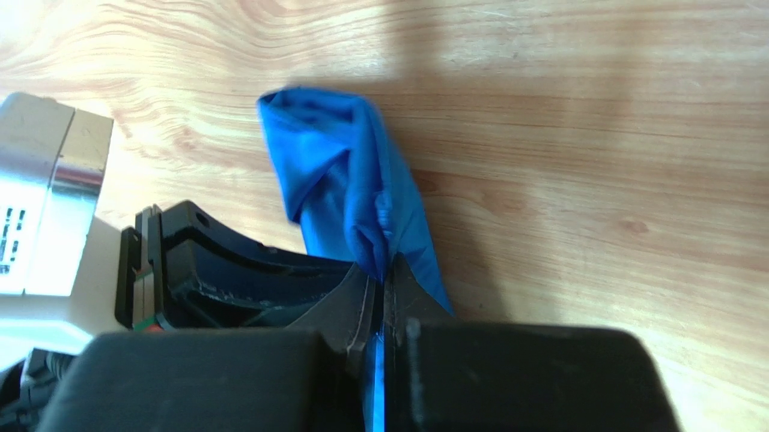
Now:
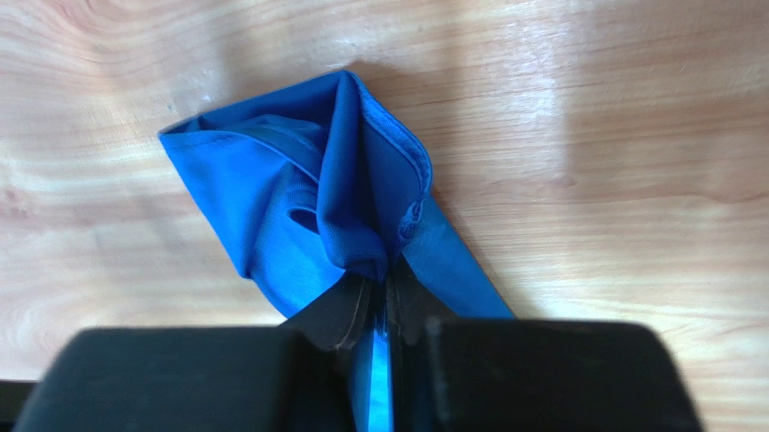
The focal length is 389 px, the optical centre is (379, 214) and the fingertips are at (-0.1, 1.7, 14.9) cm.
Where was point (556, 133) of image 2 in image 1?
[638, 178]
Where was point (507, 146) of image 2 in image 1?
[586, 179]
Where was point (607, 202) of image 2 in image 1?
[679, 258]
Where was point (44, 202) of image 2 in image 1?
[205, 143]
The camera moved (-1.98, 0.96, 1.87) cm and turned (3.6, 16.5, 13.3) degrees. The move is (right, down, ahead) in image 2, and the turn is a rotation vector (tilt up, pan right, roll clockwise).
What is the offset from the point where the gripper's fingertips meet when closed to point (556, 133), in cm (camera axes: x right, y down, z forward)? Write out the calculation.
Same point in image 1: (638, 178)
Lens distortion: small
Without the rotation = (638, 178) rotated by (-3.6, -16.5, -13.3) degrees = (489, 167)
Parallax in x = 489 - 556 = -67 px
Pixels from centre = 489 - 379 = 110 px
Depth = (focal length × move right - pixels from centre × move ahead) / parallax = (389 × (-1.98) - 110 × 1.87) / (-67) = (-770.22 - 205.7) / (-67) = -975.92 / (-67) = 14.6 cm
Right of the camera = (x - centre x) × depth / focal length = (556 - 379) × 14.6 / 389 = 6.6 cm
Down from the camera = (y - centre y) × depth / focal length = (133 - 214) × 14.6 / 389 = -3.0 cm
From the fingertips = (right, down, depth) - fingertips = (6.6, -3.0, 14.6) - (-0.1, 1.7, 14.9) = (6.7, -4.7, -0.3) cm
Between the fingers? no
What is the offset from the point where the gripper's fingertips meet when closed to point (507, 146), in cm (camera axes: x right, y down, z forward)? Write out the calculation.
Same point in image 1: (586, 179)
Lens distortion: small
Without the rotation = (586, 179) rotated by (-3.6, -16.5, -13.3) degrees = (449, 176)
Parallax in x = 449 - 507 = -58 px
Pixels from centre = 449 - 379 = 70 px
Depth = (focal length × move right - pixels from centre × move ahead) / parallax = (389 × (-1.98) - 70 × 1.87) / (-58) = (-770.22 - 130.9) / (-58) = -901.12 / (-58) = 15.5 cm
Right of the camera = (x - centre x) × depth / focal length = (507 - 379) × 15.5 / 389 = 5.1 cm
Down from the camera = (y - centre y) × depth / focal length = (146 - 214) × 15.5 / 389 = -2.7 cm
From the fingertips = (right, down, depth) - fingertips = (5.1, -2.7, 15.5) - (-0.1, 1.7, 14.9) = (5.2, -4.4, 0.6) cm
Between the fingers? no
